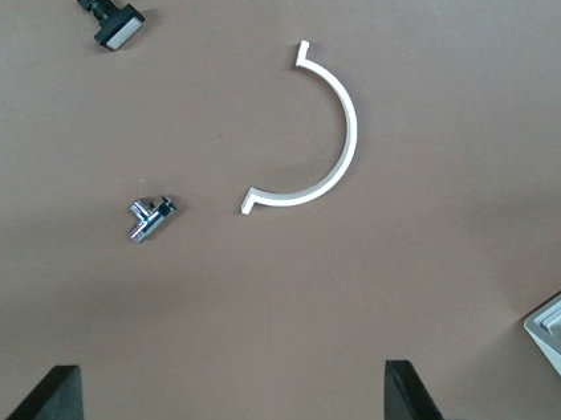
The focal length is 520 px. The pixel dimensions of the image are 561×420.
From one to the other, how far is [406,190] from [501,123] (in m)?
0.129

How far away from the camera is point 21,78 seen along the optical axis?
53.0 cm

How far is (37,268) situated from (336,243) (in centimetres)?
34.0

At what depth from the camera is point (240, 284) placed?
23.54 inches

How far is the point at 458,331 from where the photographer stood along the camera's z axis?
0.629 metres

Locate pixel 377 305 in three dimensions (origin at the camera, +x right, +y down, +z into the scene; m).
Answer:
(0.113, 0.112, 0.615)

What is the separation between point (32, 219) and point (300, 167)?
0.997ft

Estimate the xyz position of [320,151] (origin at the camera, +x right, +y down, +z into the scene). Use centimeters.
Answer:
(4.4, -6.5, 56.8)

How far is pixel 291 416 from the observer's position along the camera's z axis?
64.0 cm

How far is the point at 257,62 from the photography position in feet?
1.779

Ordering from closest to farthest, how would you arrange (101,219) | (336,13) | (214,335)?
(336,13) < (101,219) < (214,335)

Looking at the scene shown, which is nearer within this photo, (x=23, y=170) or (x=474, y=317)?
(x=23, y=170)

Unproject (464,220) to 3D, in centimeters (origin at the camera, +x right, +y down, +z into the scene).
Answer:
(21.2, 1.2, 59.8)

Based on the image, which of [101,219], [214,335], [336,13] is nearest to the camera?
[336,13]

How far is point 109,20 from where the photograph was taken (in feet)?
1.656

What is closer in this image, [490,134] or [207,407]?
[490,134]

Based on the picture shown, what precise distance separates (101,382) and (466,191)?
481 mm

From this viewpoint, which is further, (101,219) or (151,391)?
(151,391)

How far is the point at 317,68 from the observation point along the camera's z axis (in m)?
0.534

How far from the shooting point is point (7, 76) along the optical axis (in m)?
0.529

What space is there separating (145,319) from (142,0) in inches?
14.00

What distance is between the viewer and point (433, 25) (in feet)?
1.788

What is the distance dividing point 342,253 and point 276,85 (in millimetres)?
205
